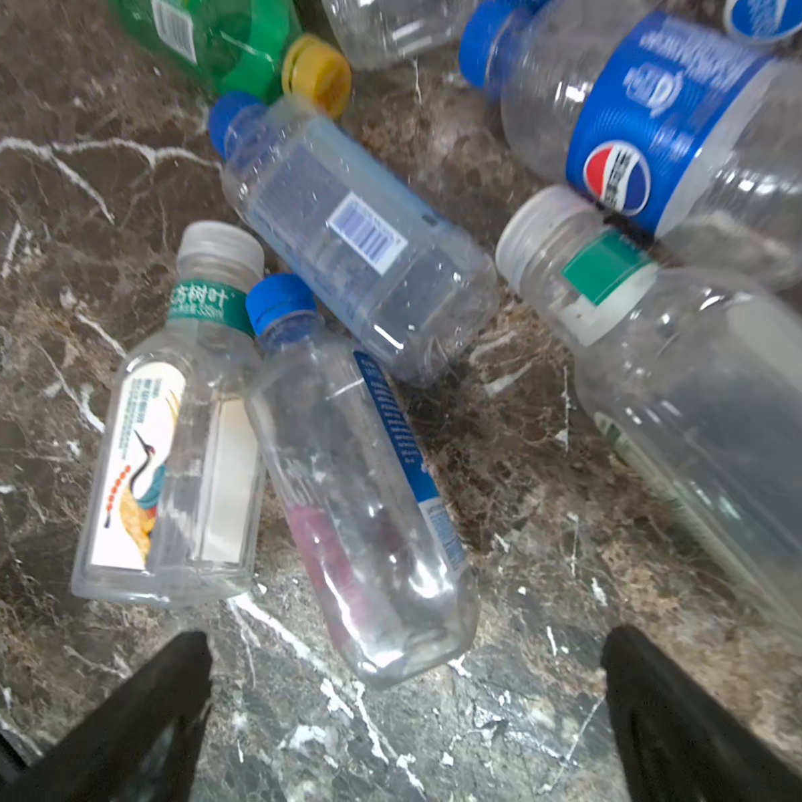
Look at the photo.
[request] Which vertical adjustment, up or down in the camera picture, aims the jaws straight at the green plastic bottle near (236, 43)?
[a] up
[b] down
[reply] [a] up
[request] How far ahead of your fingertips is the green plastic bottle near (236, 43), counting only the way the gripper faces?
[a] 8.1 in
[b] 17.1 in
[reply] [a] 8.1 in
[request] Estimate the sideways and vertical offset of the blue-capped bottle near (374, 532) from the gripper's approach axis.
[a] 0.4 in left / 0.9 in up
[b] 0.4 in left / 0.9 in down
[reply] [b] 0.4 in left / 0.9 in down
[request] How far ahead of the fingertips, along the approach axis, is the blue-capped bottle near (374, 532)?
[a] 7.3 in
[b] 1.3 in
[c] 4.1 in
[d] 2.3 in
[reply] [d] 2.3 in
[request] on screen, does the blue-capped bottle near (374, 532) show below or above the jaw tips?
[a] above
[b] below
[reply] [a] above
